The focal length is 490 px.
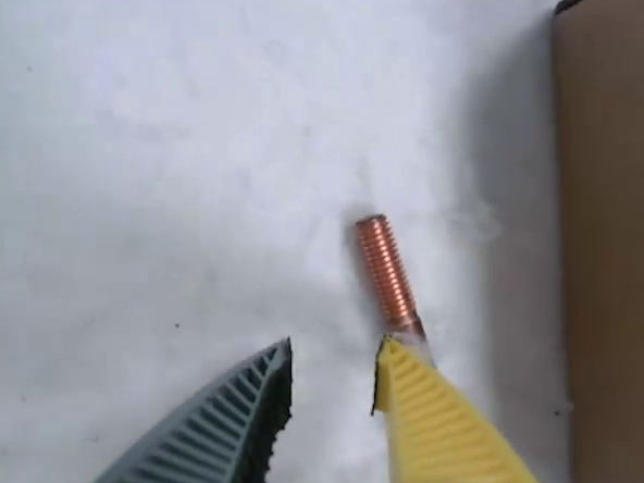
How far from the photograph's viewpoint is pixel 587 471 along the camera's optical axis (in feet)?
0.465

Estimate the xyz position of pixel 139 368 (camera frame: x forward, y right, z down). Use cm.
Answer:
(13.2, -4.9, 3.4)

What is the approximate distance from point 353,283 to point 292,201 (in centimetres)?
2.8

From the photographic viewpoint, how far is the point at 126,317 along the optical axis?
129 mm

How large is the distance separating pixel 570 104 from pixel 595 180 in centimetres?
2.0

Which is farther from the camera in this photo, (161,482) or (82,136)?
(82,136)

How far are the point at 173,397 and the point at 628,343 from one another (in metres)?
0.116

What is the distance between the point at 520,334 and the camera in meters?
0.141

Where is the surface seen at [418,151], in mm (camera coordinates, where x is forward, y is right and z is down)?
(129, 25, -24)

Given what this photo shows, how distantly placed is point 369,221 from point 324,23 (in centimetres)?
5.0

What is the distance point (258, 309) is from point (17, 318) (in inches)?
2.40

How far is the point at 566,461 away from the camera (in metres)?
0.150

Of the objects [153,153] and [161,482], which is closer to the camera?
[161,482]

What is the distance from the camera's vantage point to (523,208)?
0.441ft

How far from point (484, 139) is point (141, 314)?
0.101m

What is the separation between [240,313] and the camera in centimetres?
13.2

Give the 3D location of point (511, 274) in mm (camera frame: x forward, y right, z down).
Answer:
(137, 53, 9)

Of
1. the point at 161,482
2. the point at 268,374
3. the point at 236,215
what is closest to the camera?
the point at 161,482

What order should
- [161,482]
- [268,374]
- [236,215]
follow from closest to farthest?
[161,482], [268,374], [236,215]

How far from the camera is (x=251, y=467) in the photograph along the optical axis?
0.089 meters

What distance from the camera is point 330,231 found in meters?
0.130

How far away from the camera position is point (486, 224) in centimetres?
13.4
